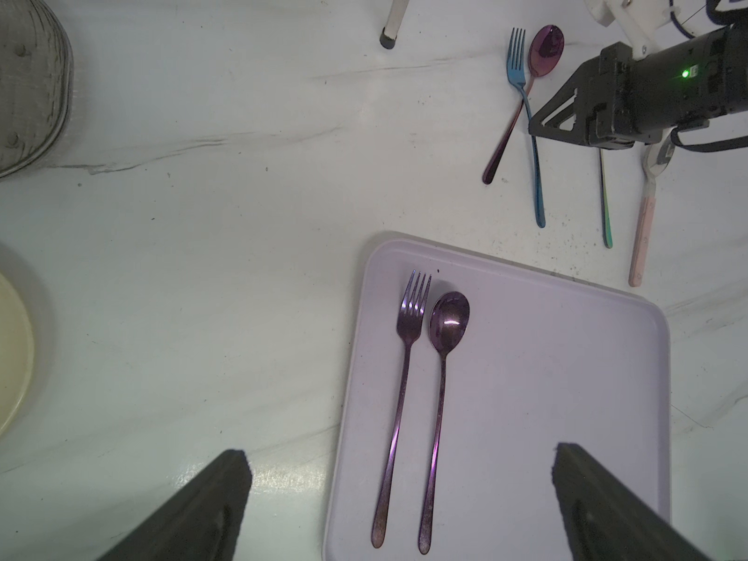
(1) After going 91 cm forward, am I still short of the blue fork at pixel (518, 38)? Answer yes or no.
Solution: No
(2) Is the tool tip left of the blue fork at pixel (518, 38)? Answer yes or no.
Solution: Yes
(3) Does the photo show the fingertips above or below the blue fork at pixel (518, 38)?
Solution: Below
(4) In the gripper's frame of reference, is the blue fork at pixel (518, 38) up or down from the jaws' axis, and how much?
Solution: Up 16.0 cm
